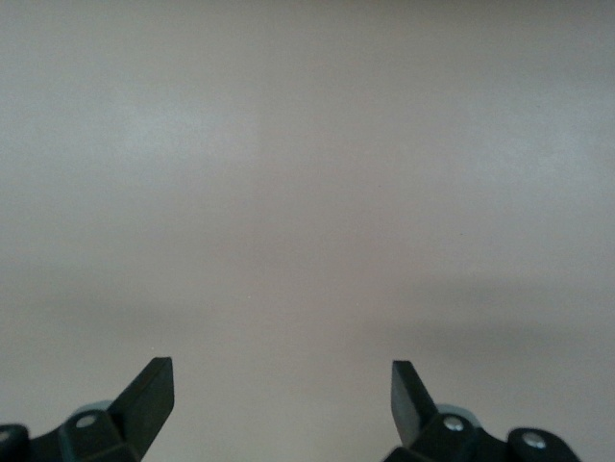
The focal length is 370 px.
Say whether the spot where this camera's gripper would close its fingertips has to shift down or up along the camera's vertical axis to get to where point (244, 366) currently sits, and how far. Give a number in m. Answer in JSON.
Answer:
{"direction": "down", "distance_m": 0.140}

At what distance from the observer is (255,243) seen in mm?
529

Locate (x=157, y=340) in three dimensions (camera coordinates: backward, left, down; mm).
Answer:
(-555, 229, 162)

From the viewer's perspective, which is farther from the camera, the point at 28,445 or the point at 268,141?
the point at 268,141

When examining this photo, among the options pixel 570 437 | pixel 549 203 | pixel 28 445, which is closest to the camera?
pixel 28 445

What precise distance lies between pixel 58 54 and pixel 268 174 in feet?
1.10

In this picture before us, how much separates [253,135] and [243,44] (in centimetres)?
12.0

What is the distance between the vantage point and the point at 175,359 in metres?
0.56

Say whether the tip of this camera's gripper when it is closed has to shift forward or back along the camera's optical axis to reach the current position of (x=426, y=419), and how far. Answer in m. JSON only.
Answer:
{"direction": "back", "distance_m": 0.051}

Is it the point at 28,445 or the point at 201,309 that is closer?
the point at 28,445

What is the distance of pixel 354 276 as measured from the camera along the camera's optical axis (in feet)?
1.74

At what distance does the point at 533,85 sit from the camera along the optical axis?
0.48m

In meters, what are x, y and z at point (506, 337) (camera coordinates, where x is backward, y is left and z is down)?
(-0.530, -0.283, 0.150)

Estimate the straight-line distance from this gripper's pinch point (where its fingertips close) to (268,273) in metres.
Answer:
0.37

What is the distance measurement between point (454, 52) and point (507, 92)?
0.293 ft

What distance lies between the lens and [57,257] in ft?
1.79

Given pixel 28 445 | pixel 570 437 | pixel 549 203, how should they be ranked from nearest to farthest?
pixel 28 445 < pixel 549 203 < pixel 570 437

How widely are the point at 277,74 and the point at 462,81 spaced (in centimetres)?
24.7

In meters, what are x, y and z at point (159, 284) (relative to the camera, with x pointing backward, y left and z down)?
(-0.544, 0.220, 0.076)

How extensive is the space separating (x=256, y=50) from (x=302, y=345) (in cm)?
41.6

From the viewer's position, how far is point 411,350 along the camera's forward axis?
1.768 feet

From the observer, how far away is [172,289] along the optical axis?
0.54 m

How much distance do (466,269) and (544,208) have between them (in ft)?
0.44

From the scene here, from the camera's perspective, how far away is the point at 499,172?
0.50 metres

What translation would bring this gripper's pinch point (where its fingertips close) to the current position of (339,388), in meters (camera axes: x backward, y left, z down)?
(-0.388, -0.055, 0.172)

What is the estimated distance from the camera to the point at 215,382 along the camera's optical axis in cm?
56.0

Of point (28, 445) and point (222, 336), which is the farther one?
point (222, 336)
